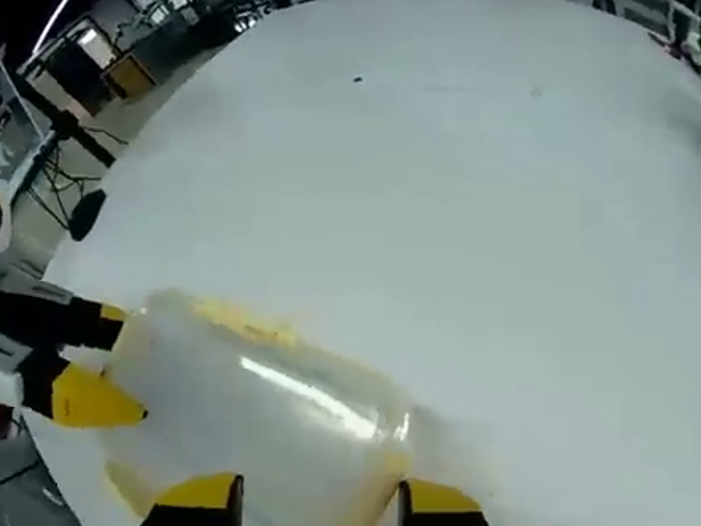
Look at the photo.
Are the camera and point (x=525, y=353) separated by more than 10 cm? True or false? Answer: true
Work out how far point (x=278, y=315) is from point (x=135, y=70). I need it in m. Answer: Close to 5.074 m.
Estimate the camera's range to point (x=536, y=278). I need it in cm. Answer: It's about 19.5 cm away.
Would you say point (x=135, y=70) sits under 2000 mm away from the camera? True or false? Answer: false
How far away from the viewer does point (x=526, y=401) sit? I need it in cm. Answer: Estimated at 15.9 cm.
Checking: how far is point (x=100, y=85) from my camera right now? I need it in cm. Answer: About 331.6 cm from the camera.
